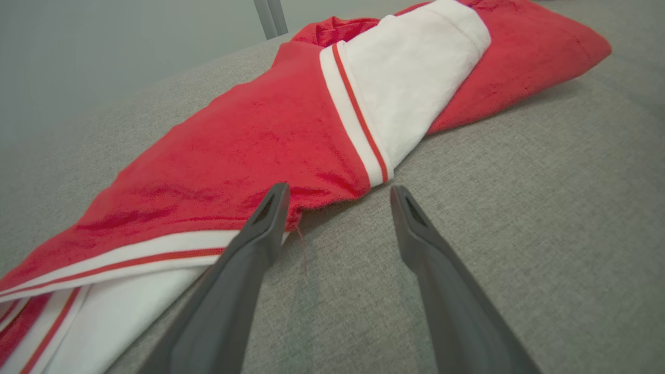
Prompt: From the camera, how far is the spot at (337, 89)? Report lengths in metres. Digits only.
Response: 0.148

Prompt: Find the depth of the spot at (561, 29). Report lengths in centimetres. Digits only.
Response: 16.1

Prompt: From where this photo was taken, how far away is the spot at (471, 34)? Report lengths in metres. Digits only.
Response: 0.158

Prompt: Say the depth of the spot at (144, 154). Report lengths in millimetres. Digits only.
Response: 151

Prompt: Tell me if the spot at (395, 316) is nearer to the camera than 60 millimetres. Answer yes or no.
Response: no

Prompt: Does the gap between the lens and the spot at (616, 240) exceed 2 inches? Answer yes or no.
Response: yes

